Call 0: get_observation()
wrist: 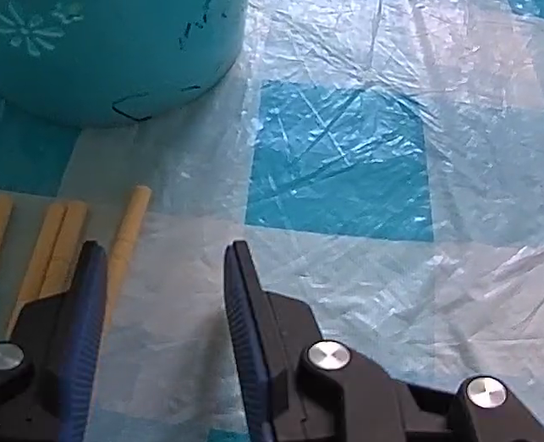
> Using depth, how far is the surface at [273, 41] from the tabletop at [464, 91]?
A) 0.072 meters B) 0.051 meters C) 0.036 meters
A
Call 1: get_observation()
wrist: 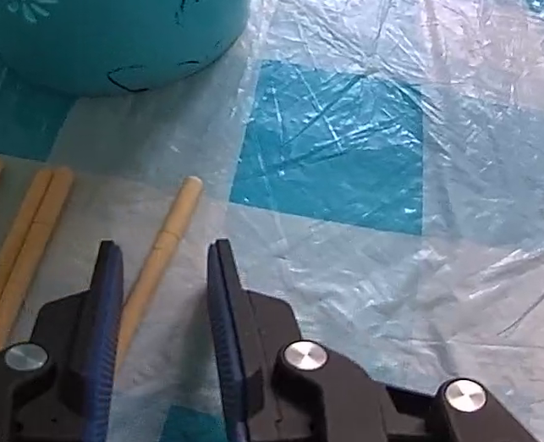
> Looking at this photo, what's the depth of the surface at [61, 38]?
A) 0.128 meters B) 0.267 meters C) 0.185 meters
A
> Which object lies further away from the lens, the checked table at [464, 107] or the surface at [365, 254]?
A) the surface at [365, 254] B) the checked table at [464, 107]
B
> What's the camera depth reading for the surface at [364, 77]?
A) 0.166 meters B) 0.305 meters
A
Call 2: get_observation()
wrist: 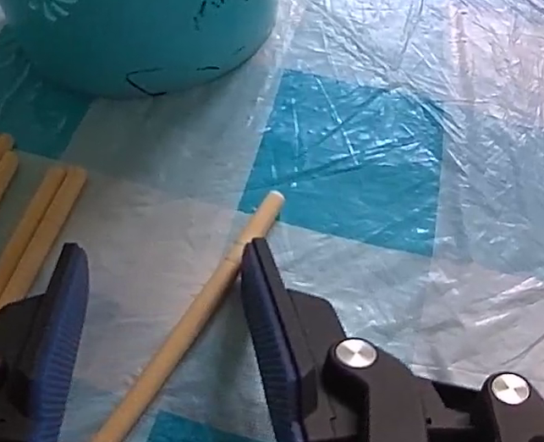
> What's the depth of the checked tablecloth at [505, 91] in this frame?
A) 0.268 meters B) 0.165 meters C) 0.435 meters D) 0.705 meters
B
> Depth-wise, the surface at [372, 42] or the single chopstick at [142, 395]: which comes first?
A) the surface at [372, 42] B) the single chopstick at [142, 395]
B
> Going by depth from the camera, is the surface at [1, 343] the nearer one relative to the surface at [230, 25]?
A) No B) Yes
B
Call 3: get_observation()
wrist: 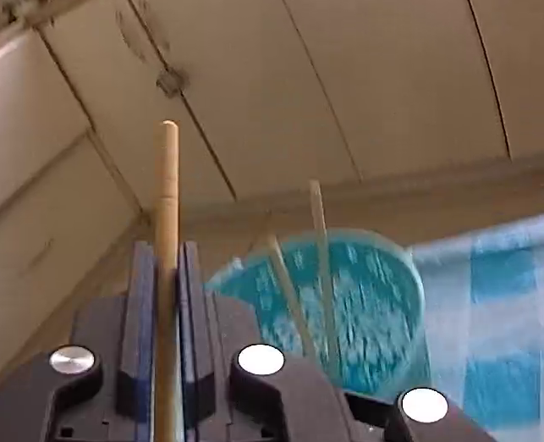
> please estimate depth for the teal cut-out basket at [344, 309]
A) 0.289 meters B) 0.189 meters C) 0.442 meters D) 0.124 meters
A
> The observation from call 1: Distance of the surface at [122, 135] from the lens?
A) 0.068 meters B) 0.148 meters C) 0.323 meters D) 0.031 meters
B
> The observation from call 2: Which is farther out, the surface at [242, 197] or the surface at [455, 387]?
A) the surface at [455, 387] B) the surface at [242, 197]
B
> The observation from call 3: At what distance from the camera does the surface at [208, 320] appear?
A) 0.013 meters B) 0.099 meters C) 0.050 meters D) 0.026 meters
B
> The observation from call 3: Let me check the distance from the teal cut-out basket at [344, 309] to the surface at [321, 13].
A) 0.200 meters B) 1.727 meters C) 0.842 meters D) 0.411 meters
C
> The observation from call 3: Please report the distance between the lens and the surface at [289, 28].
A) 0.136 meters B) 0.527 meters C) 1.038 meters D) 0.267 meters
C
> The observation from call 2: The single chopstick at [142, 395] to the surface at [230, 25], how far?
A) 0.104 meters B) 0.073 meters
A
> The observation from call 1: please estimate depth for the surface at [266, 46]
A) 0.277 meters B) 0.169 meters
B
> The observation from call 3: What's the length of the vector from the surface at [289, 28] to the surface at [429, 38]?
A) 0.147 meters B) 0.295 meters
B
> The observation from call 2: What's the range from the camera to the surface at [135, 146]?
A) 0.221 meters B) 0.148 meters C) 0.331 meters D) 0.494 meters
B
